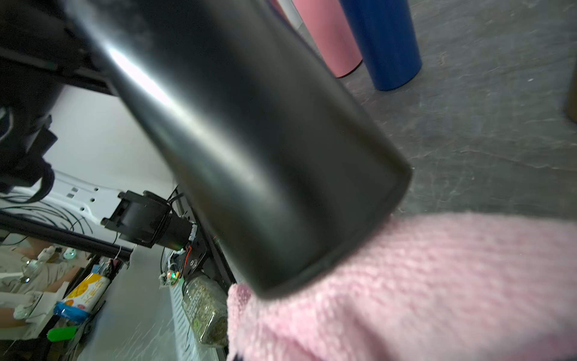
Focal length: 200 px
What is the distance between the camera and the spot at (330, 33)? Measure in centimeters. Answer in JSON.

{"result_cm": 33.1}

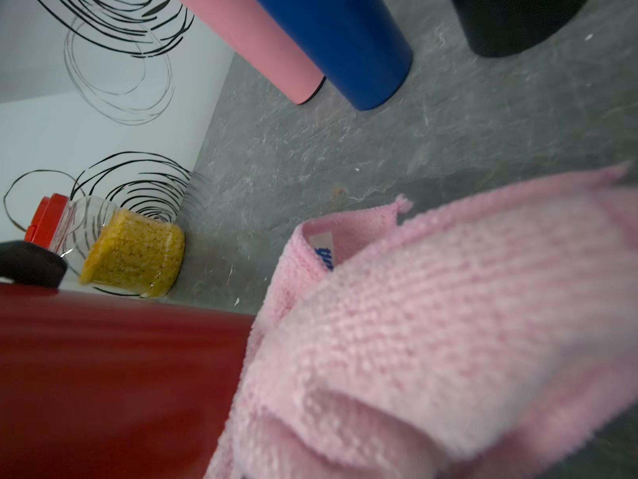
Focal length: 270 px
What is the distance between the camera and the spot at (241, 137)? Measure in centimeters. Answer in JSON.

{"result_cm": 45.3}

